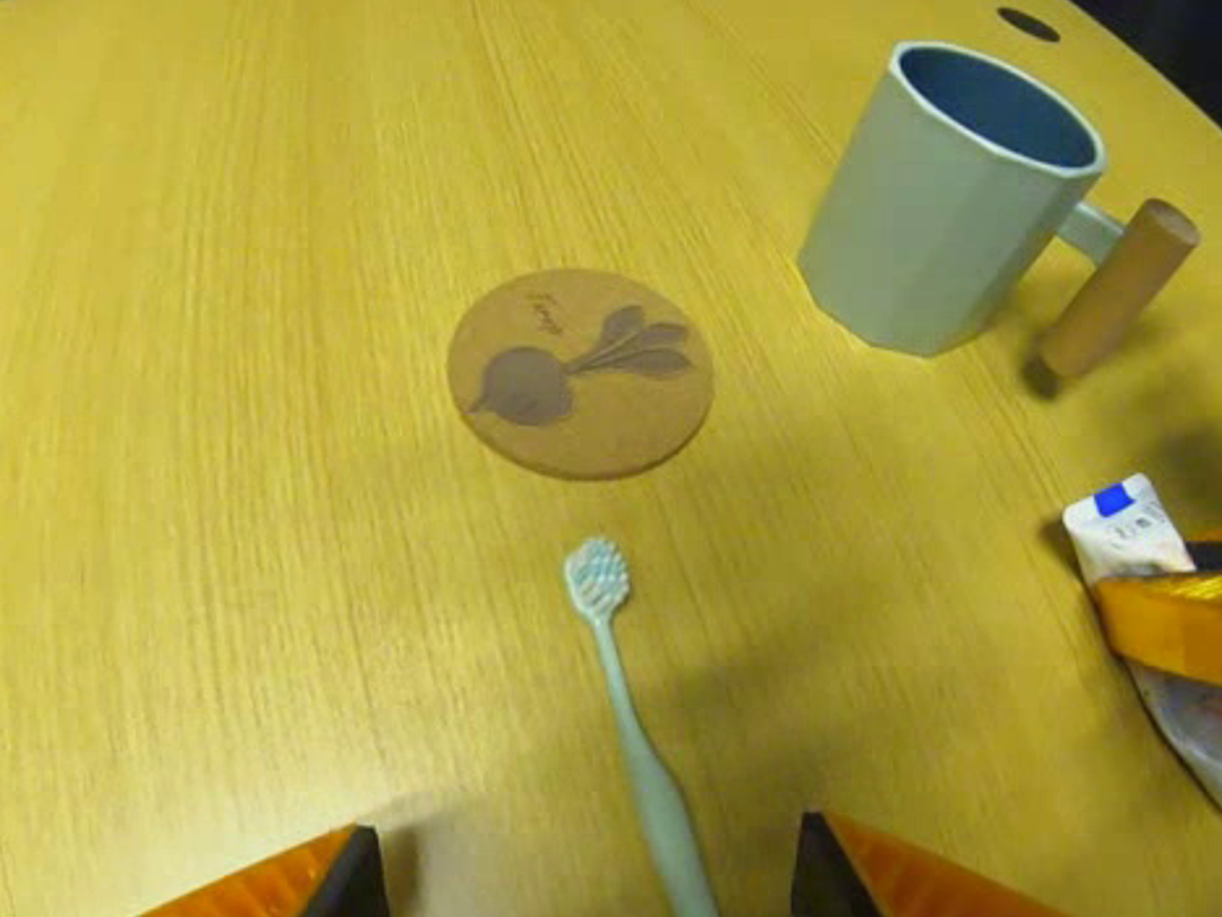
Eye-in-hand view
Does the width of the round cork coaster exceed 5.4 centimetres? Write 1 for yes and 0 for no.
1
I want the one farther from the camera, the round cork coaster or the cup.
the round cork coaster
